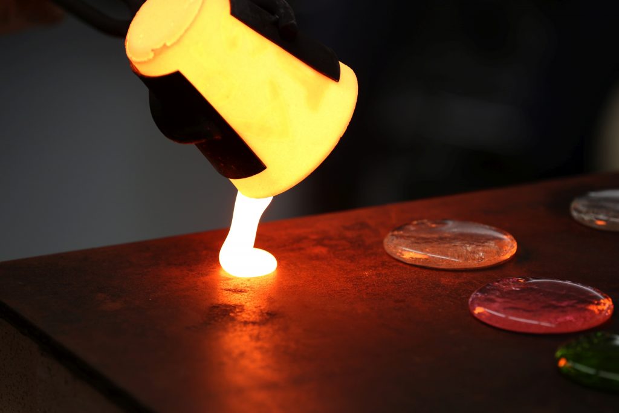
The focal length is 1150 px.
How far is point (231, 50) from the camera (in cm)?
47.6
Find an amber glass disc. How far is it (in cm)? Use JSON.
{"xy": [450, 243], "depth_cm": 57.8}
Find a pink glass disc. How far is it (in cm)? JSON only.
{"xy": [540, 305], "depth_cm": 49.8}
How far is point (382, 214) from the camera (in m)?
0.652
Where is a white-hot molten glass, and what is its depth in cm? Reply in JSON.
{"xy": [244, 240], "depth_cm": 55.6}
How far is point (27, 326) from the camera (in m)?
0.501
